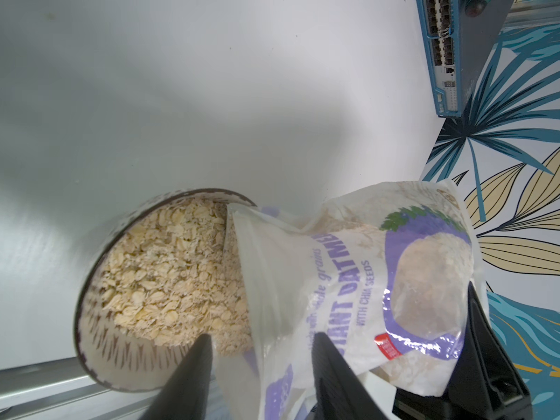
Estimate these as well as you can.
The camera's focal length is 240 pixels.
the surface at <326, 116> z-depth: 0.255 m
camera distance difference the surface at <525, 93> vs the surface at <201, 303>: 0.417 m
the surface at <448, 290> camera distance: 0.142 m
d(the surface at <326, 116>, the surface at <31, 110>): 0.231 m
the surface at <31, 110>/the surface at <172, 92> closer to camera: The surface at <31, 110>
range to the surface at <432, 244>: 0.143 m
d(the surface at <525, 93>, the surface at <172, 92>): 0.763 m
